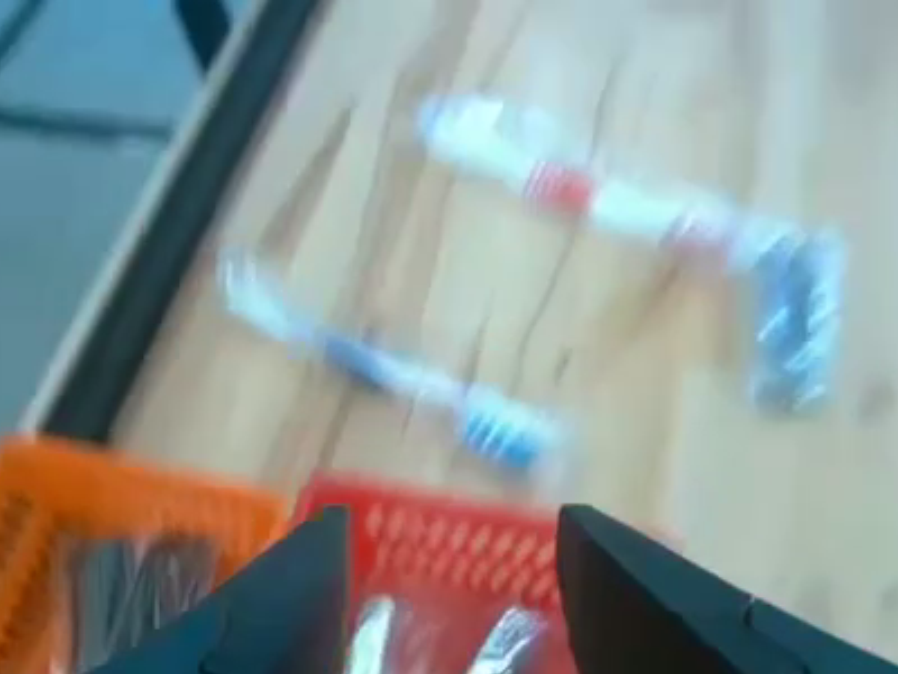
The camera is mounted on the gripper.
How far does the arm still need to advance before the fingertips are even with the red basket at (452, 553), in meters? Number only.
0.116
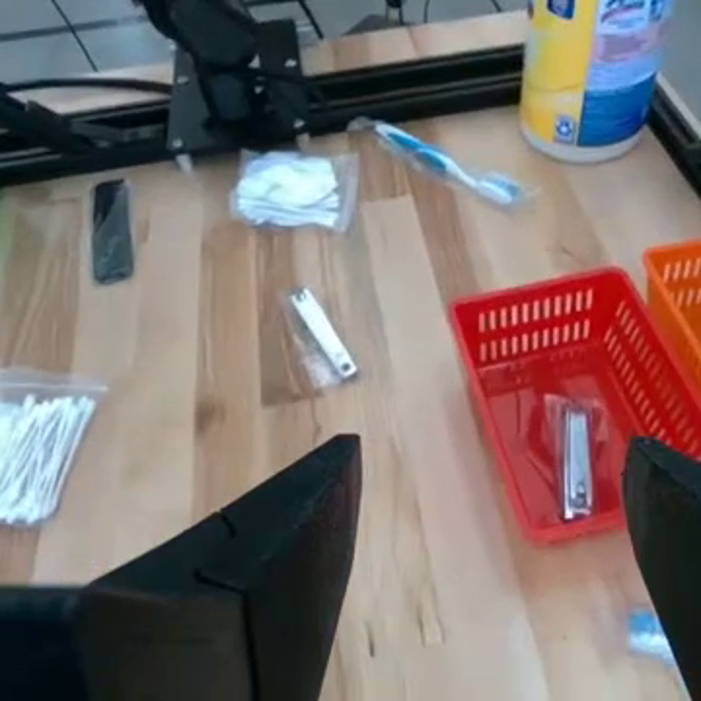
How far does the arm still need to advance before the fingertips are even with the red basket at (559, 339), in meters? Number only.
0.300
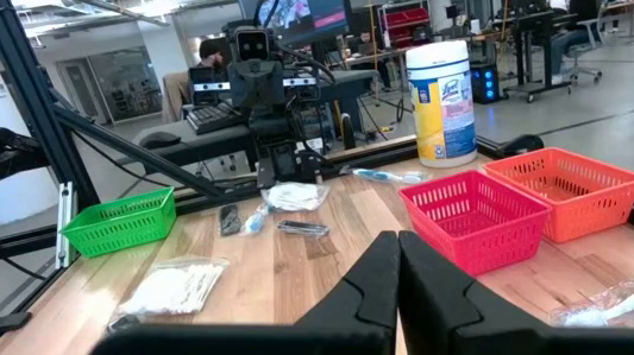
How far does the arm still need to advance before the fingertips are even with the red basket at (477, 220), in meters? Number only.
0.353
